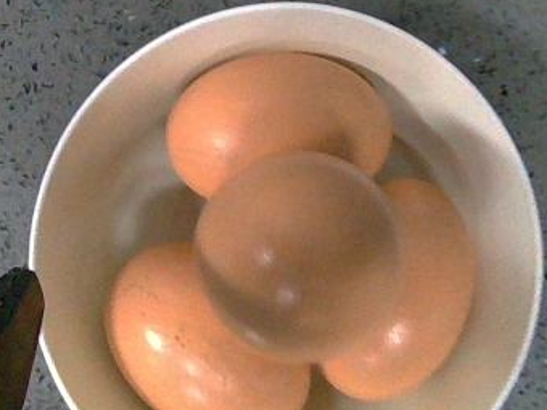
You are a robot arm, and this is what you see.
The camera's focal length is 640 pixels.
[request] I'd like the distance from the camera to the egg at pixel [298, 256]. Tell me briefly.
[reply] The depth is 12.4 centimeters.
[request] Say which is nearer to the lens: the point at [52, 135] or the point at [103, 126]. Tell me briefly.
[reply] The point at [103, 126] is closest.
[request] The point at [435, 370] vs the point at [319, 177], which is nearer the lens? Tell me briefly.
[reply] Looks like the point at [319, 177].
